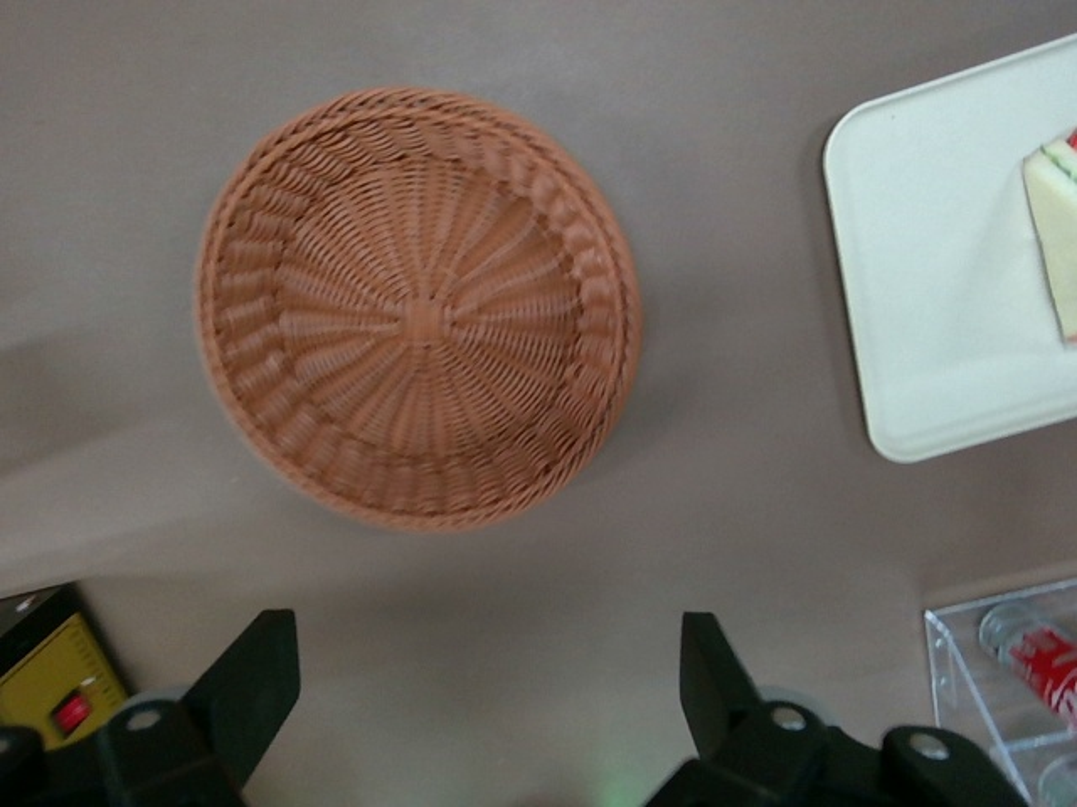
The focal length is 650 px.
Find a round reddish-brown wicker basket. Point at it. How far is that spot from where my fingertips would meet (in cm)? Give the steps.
Where the fingertips would meet: at (494, 621), depth ≈ 16.3 cm
Round reddish-brown wicker basket: at (418, 306), depth ≈ 46.6 cm
Forward = object depth - fingertip depth = 46.6 - 16.3 = 30.3 cm
Right of the fingertips ≈ -7.7 cm
Down from the fingertips ≈ -12.8 cm
Distance = √(forward² + right² + down²) = √(30.3² + (-7.7)² + (-12.8)²) = 33.8 cm
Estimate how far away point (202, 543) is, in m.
0.54
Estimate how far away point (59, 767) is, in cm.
10.0
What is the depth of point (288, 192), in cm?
42.5
